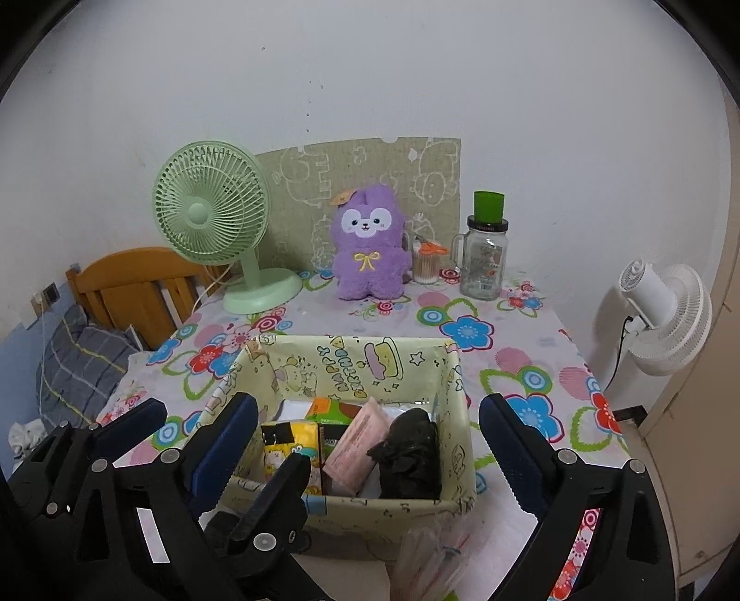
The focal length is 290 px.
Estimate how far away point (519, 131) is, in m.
0.423
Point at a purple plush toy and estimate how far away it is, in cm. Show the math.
Pixel: (370, 245)
Opposite edges: (334, 243), (402, 241)
Apparent size = √((402 - 334)² + (243 - 241)²) = 68 px
True size ≈ 12.3 cm
Distance = focal length · true size / apparent size = 290 · 12.3 / 68 = 52.5 cm
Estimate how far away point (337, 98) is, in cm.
43.7
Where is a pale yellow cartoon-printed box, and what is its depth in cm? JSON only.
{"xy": [366, 365], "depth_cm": 26.2}
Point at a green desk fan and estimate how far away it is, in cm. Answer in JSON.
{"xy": [213, 222], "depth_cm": 36.9}
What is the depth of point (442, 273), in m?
0.578
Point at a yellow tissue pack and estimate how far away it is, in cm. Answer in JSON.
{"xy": [292, 444], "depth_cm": 20.4}
